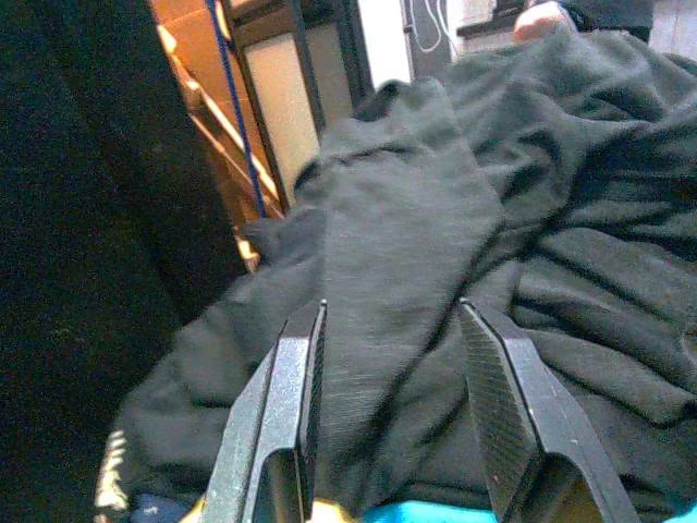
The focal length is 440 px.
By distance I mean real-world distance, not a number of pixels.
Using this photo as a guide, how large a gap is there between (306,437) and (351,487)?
3.67 inches

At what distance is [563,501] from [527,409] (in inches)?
0.58

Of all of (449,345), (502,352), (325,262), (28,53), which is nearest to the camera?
(502,352)

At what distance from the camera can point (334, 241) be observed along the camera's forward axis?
0.694 ft

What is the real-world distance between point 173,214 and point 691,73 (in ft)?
1.625

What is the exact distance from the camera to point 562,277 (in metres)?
0.189

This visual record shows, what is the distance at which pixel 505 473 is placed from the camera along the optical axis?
7.9cm

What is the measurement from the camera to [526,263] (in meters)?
0.194

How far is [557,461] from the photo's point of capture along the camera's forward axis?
69 millimetres

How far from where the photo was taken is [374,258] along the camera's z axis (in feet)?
0.630

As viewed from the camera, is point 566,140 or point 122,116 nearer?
point 566,140

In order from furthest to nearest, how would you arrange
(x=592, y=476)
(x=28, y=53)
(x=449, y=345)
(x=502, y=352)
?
1. (x=28, y=53)
2. (x=449, y=345)
3. (x=502, y=352)
4. (x=592, y=476)

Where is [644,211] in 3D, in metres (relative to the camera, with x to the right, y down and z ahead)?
(0.144, -0.021, 0.213)

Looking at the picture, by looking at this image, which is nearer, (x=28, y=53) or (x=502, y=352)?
(x=502, y=352)

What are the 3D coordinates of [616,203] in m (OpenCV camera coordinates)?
(0.134, -0.026, 0.218)

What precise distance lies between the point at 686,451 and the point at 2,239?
19.73 inches

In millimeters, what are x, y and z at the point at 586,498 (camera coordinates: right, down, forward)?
(35, 36, 65)

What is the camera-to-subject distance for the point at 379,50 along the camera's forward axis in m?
1.206

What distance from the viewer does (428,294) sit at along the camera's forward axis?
172 mm

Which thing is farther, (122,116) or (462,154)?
(122,116)

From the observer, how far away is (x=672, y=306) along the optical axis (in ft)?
0.555

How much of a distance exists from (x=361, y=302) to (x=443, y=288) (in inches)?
1.30

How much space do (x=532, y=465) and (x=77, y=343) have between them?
0.495 metres
